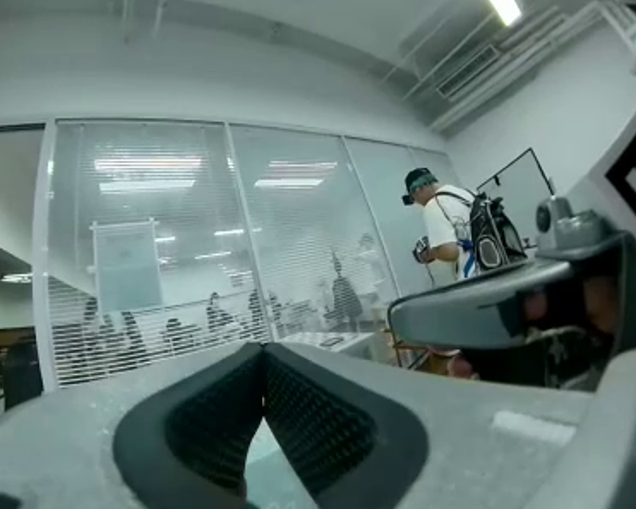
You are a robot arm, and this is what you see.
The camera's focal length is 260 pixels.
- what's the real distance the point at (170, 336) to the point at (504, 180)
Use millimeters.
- They're about 3614 mm apart.
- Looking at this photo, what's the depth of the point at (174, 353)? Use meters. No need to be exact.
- I'd estimate 1.09 m.
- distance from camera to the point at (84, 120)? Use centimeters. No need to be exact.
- It's roughly 96 cm from the lens.
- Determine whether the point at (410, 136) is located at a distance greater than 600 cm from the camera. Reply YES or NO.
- NO
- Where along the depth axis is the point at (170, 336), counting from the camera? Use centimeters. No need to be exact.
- Around 110 cm.
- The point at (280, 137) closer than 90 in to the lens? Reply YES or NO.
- YES
